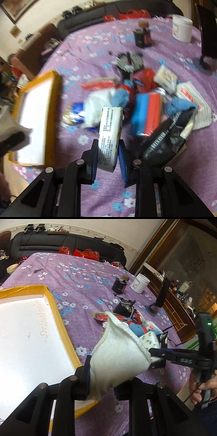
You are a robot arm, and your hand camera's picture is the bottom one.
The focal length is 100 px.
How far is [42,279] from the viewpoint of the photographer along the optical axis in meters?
0.298

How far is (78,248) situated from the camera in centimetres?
105.4

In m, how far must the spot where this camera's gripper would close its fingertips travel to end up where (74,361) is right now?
0.084

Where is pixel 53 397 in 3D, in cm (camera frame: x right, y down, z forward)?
(-4.2, 5.4, 5.7)

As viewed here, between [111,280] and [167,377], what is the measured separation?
529 mm

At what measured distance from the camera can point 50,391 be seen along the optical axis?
5.8 cm

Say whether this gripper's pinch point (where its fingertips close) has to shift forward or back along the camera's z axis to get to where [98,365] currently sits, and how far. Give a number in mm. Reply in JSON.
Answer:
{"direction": "back", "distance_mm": 47}

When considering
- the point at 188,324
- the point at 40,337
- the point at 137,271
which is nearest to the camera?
the point at 40,337

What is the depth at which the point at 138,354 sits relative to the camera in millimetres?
72

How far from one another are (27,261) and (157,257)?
1734 mm

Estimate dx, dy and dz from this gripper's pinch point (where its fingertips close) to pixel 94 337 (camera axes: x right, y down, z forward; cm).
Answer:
(-2.9, -1.4, 13.8)

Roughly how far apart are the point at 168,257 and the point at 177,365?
1.672m

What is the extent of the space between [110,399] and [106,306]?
288 millimetres

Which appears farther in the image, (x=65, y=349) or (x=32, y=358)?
(x=65, y=349)

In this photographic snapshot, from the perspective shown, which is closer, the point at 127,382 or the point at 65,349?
the point at 127,382

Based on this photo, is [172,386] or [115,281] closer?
[172,386]

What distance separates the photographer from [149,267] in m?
1.289

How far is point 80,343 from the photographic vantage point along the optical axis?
0.779ft

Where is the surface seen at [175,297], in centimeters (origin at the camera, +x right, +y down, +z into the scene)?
(81.2, -37.3, 101.4)

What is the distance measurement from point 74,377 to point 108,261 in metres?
1.655

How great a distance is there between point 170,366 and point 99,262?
77.1 cm

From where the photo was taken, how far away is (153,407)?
0.051 meters

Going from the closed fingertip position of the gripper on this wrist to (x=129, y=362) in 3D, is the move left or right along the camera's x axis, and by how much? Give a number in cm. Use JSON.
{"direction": "right", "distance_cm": 2.4}

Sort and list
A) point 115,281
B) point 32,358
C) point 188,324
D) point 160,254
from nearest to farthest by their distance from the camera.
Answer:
point 32,358
point 115,281
point 188,324
point 160,254

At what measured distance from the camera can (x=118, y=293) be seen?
1.509ft

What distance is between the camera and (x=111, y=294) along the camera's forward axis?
423mm

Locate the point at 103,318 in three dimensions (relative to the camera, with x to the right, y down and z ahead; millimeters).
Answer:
(-13, -25, 278)
